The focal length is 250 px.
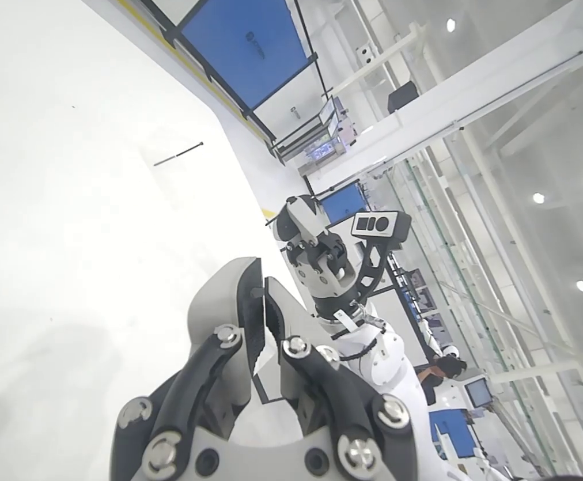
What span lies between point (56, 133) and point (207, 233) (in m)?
0.20

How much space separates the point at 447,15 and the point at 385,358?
4.79m

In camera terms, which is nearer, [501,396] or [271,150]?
[271,150]

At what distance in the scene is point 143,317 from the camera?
21.9 centimetres

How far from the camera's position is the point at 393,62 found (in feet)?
13.13

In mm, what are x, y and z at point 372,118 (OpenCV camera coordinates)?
(1108, -1715, 4127)

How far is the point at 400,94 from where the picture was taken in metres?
3.20

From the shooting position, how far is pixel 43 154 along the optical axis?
0.673 feet

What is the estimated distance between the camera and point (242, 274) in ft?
0.36

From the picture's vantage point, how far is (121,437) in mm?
55

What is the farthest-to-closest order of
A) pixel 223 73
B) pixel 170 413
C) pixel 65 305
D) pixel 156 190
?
pixel 223 73, pixel 156 190, pixel 65 305, pixel 170 413

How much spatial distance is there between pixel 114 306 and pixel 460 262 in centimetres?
479.3

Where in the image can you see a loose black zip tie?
[178, 154]

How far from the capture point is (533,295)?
391.2 centimetres

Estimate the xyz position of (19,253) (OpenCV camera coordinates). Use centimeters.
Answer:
(-19.2, 0.9, 15.6)

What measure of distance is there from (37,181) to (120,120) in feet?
0.54

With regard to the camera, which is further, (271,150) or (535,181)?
(535,181)

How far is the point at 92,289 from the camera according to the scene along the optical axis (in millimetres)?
190
